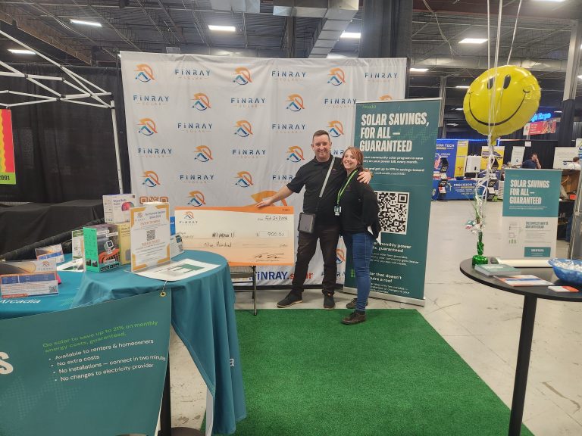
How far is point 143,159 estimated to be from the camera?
3.81 m

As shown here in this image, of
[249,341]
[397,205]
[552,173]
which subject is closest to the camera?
[552,173]

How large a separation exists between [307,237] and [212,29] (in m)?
8.08

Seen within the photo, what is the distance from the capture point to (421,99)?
343cm

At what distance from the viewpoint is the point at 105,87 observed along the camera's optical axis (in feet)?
14.3

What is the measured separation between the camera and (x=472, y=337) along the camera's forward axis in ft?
10.2

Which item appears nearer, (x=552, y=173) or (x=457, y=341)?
(x=552, y=173)

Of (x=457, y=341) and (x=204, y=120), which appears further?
(x=204, y=120)

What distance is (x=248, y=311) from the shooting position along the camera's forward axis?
141 inches

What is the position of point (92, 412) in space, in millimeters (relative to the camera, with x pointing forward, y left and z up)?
(1334, 716, -703)

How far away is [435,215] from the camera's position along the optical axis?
379 inches

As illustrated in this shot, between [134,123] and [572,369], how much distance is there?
4.29 metres

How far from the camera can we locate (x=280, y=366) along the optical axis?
8.55ft

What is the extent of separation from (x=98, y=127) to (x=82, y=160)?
45 centimetres

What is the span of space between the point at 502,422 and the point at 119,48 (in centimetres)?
1344

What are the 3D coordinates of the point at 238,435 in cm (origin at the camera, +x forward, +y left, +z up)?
(194, 28, -114)

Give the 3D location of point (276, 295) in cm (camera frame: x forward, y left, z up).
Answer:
(402, 16, -84)

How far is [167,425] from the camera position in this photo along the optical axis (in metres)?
1.82

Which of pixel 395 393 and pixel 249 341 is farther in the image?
pixel 249 341

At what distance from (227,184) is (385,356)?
2283 mm

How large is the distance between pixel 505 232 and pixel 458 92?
20.1 meters

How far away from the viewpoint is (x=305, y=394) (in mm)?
2295

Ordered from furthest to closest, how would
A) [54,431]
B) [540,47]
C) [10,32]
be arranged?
1. [540,47]
2. [10,32]
3. [54,431]
